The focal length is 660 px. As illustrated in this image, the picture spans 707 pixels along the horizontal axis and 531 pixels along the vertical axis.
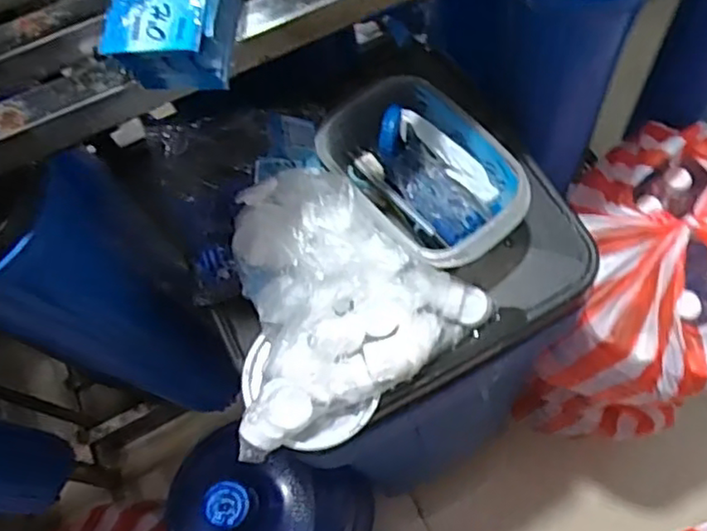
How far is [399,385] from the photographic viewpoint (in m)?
0.535

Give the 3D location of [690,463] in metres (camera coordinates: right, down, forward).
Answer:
(0.649, 0.382, 1.215)

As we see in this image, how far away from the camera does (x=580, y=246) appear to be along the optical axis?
56.5 cm

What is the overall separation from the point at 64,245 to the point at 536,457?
1.024 m

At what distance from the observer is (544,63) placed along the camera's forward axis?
0.588m

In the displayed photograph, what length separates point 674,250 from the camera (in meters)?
0.687

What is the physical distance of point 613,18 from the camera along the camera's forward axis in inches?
21.28

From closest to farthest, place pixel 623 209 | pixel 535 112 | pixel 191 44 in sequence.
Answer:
pixel 191 44 < pixel 535 112 < pixel 623 209

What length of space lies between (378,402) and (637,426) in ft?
2.255

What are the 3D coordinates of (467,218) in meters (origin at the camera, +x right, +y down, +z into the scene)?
(0.094, -0.039, 0.533)

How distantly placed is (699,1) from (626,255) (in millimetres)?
288

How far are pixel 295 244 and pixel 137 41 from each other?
0.209 metres

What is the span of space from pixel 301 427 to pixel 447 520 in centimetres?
82.2

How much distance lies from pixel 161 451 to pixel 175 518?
0.489m

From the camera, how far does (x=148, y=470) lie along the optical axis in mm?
1406

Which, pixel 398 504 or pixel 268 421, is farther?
pixel 398 504

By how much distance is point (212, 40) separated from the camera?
0.346 metres

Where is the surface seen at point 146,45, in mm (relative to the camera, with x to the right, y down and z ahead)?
(-103, -111, 342)

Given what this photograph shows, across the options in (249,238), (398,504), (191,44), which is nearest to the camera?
(191,44)

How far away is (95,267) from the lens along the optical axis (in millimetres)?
588

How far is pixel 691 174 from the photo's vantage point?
77.0 centimetres

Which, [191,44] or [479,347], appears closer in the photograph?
[191,44]

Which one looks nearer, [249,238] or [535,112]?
[249,238]
